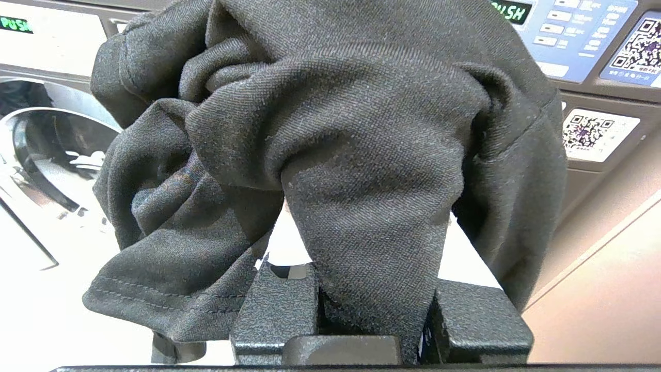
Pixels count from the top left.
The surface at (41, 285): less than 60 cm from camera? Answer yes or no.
No
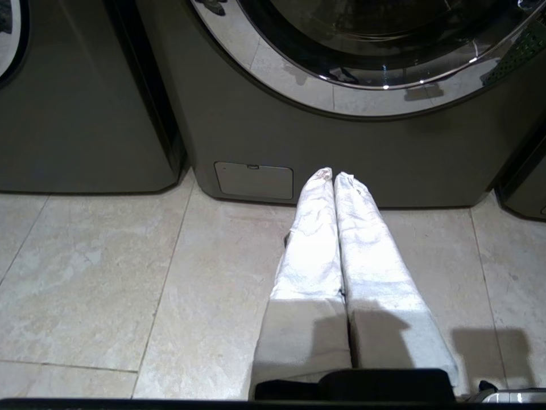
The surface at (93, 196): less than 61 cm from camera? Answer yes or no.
No
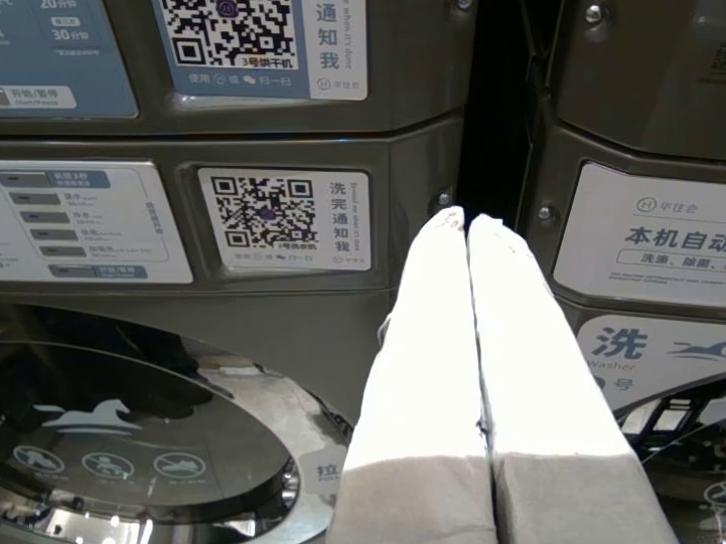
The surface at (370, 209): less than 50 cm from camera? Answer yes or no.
Yes
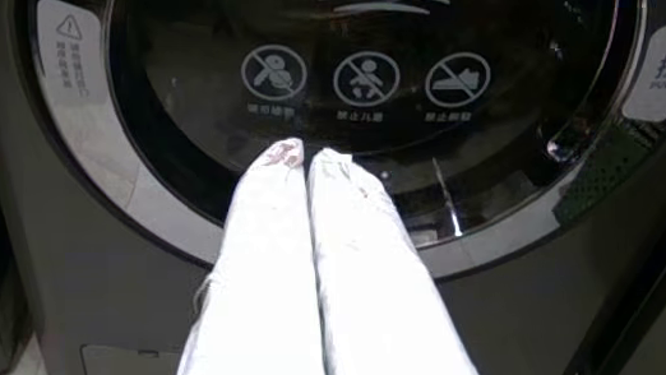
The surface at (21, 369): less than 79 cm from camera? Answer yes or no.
No
